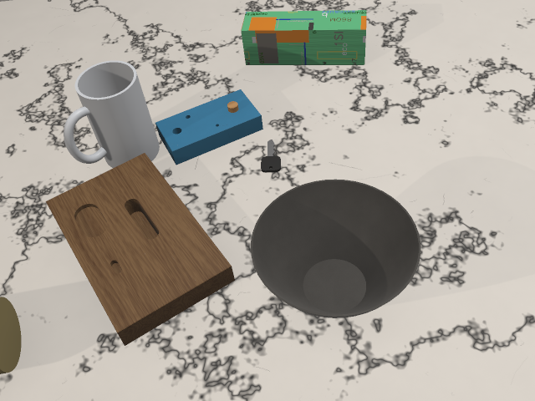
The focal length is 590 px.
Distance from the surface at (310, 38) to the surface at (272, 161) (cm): 19
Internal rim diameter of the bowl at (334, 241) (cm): 14
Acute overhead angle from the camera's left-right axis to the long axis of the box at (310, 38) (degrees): 7
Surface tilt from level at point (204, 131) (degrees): 0
